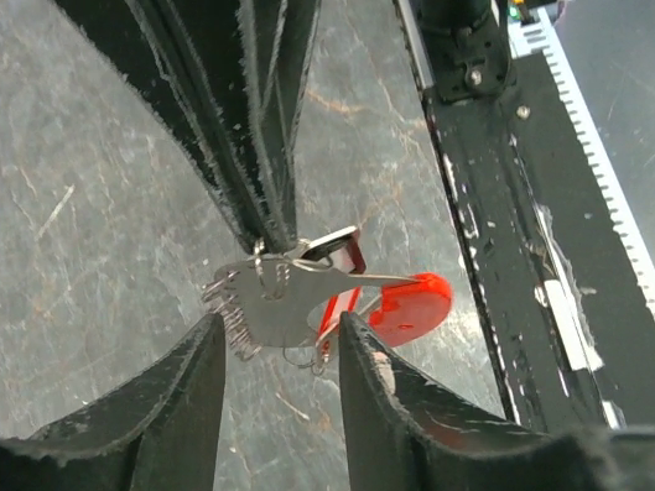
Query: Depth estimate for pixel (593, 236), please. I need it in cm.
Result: About 43.9 cm.
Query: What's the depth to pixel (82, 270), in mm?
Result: Pixel (82, 270) sits about 511 mm away.
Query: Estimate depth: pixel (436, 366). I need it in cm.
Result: Close to 42.3 cm.
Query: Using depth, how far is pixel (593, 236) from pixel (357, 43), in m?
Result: Somewhere around 0.295 m.
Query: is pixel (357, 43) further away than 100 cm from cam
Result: no
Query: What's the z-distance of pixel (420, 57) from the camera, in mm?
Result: It's 537 mm away.
